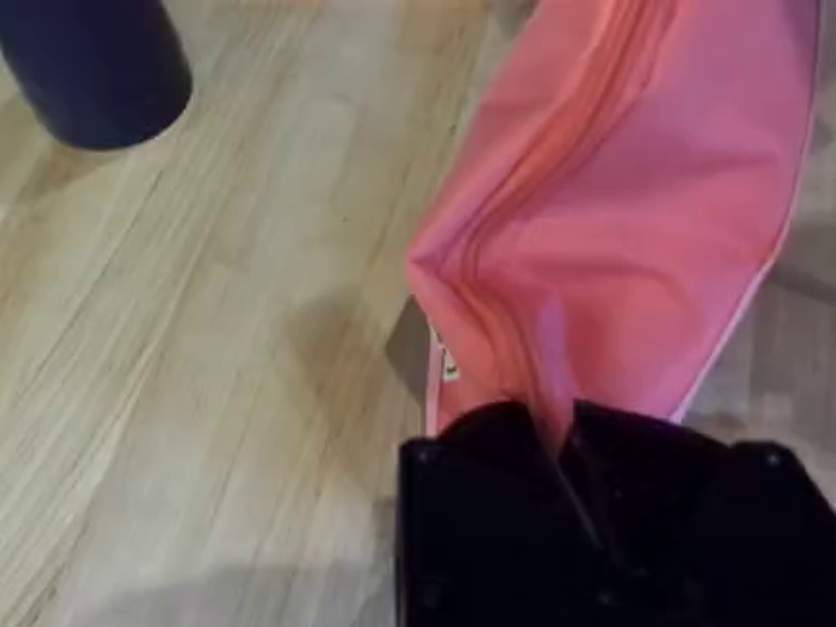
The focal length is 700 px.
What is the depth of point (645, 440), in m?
0.139
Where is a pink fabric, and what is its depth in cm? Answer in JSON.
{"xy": [595, 248], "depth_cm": 20.3}
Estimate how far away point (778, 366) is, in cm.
27.4
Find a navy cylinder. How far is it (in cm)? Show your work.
Position in the image: (91, 49)
Edges: (14, 74), (188, 74)
Size in the image = 188 - 14 = 174 px
Physical size ≈ 7.3 cm
Distance from the camera = focal length * physical size / size in the image = 700 * 7.3 / 174 = 29.4 cm
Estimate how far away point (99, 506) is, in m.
0.258
